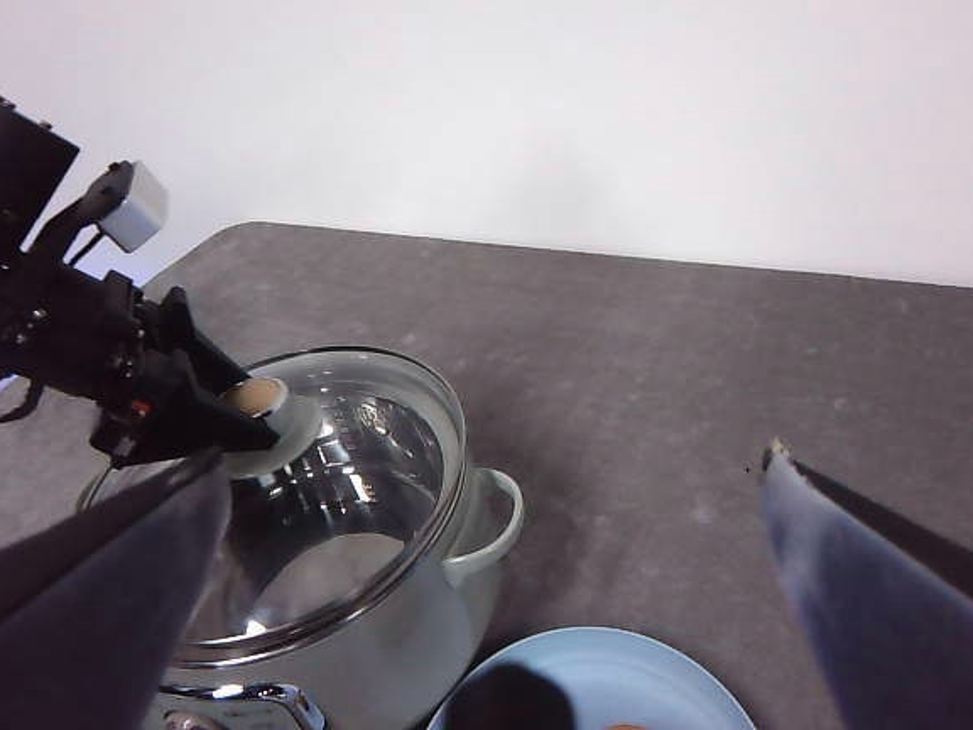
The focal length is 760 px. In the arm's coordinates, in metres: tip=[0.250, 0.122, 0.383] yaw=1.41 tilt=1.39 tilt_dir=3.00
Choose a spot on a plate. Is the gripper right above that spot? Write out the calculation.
Plate: at (619, 680)
Going straight down, the gripper lands: below the image
Gap right in the image ≈ 0.039 m
Gap up in the image ≈ 0.183 m
Image right, in the arm's axes = (cos(yaw), sin(yaw)) = (cos(1.41), sin(1.41)) = (0.160, 0.987)
Image up, in the arm's axes = (-sin(yaw), cos(yaw)) = (-0.987, 0.160)
Move = gap right × image right + gap up × image up = 0.039 × (0.160, 0.987) + 0.183 × (-0.987, 0.160) = (-0.174, 0.068) m
Target = tip + move = (0.250, 0.122) + (-0.174, 0.068) = (0.076, 0.190) m
Distance to move = √((-0.174)² + 0.068²) = 0.187 m
Lined up (within 0.02 m)? 0.187 ≥ 0.02, so no
